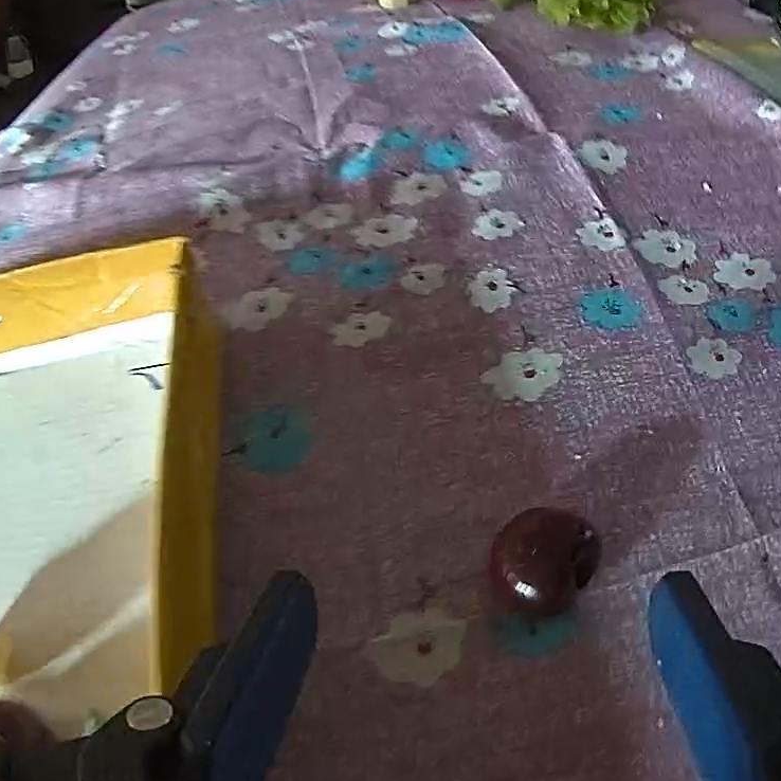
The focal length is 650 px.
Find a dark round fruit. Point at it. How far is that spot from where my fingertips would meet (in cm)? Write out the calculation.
Where the fingertips would meet: at (483, 582), depth: about 13.1 cm
Dark round fruit: at (544, 556), depth: about 16.2 cm
Ahead = object depth - fingertip depth = 16.2 - 13.1 = 3.1 cm
Right of the fingertips: about 1.5 cm
Down from the fingertips: about 0.1 cm
Distance = sqrt(ahead^2 + right^2 + down^2) = sqrt(3.1^2 + 1.5^2 + 0.1^2) = 3.4 cm
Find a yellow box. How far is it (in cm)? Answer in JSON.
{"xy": [187, 442], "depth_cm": 17.2}
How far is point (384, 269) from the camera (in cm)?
25.2
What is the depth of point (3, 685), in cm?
14.1
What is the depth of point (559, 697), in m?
0.16
